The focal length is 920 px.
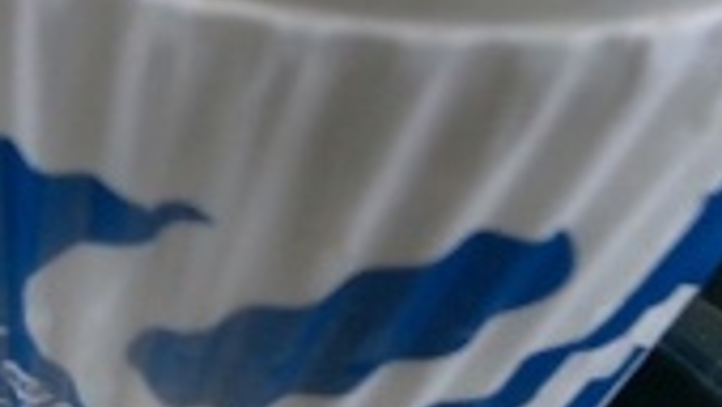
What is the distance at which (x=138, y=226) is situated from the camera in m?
0.05

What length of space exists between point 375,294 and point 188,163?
0.043 ft

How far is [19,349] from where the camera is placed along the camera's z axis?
55 mm

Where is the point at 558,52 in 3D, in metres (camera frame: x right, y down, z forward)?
(0.008, -0.006, 0.043)

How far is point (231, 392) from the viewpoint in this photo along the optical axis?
0.179 feet

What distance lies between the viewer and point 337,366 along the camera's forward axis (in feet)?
0.18

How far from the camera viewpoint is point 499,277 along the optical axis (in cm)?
5.2

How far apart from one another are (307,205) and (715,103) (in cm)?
1.9

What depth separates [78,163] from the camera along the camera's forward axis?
1.74 inches

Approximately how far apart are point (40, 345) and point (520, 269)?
0.03 m

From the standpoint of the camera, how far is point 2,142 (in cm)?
4.4

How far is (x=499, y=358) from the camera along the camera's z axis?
0.187ft

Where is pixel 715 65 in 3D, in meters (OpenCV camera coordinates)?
(0.015, -0.006, 0.046)

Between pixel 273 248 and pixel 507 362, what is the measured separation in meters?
0.02

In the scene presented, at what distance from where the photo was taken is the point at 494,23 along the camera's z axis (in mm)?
42

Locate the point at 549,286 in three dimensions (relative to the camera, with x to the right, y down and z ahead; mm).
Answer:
(10, 5, 53)
